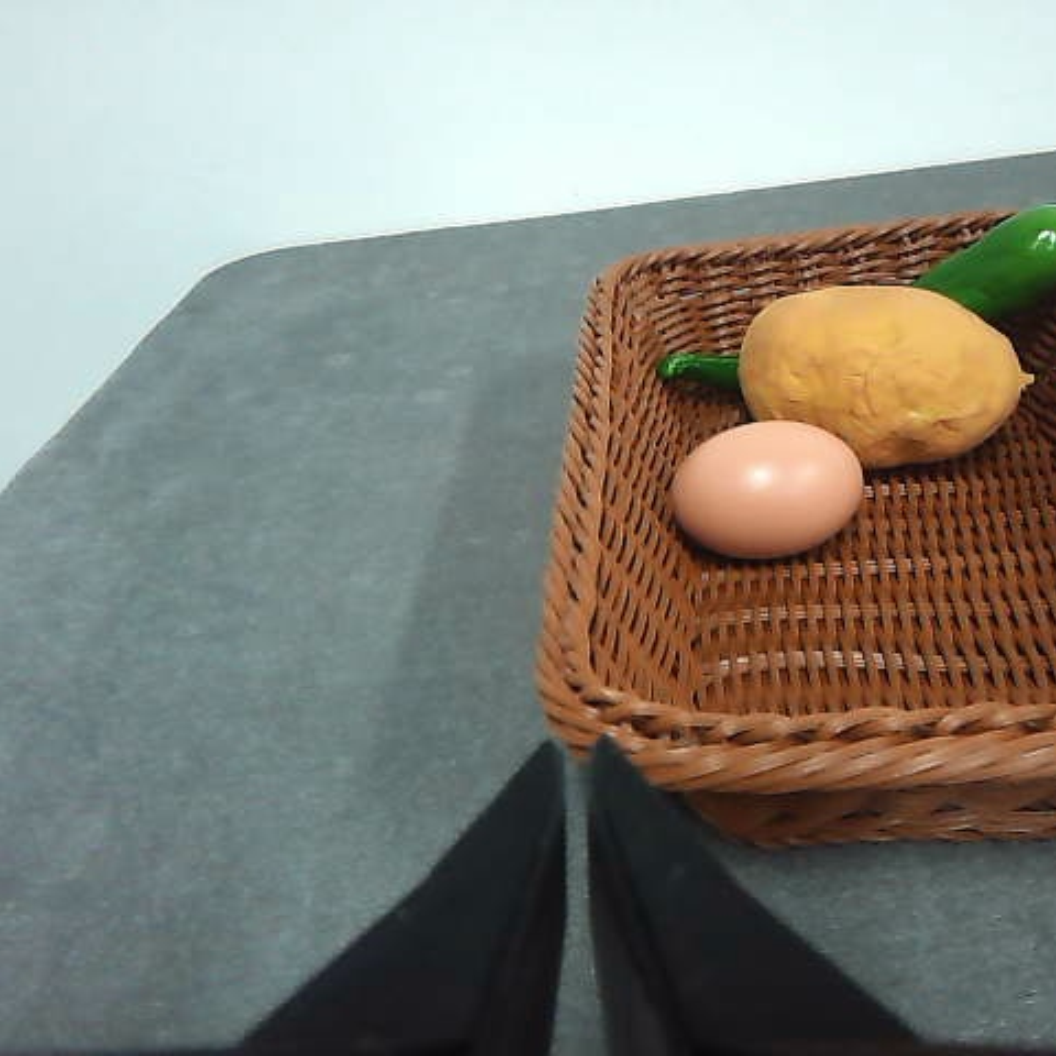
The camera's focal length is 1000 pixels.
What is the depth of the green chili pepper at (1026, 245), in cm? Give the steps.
Physical size ~ 3.2 cm
Edge pixels: (1008, 217), (1053, 288)
Apparent size = sqrt((1053 - 1008)**2 + (288 - 217)**2) = 84 px
Distance = focal length * physical size / apparent size = 1000 * 3.2 / 84 = 38.1 cm
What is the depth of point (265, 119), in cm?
68.1
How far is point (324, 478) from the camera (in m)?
0.43
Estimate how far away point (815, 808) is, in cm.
22.1
